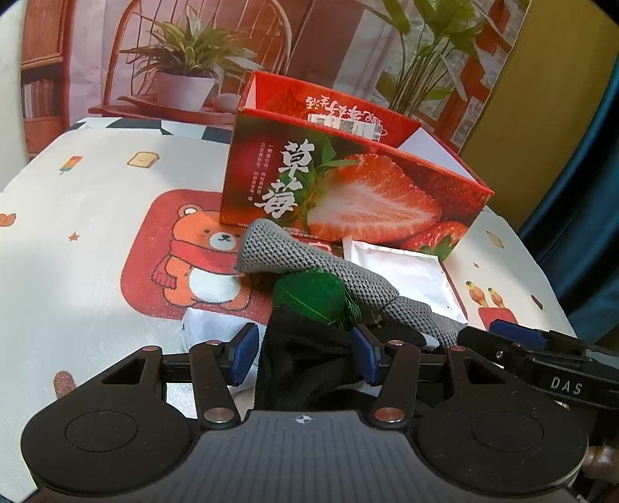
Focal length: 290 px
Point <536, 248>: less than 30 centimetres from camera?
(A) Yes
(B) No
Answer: B
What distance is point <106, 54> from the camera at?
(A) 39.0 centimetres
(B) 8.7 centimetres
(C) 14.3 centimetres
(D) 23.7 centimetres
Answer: A
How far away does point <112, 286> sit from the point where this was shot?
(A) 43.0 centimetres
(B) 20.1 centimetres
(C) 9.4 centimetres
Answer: B
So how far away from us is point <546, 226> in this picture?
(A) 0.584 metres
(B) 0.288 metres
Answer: A
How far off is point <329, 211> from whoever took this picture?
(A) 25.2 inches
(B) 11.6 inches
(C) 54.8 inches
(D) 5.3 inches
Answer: B
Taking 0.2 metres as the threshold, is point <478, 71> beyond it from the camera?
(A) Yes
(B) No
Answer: A
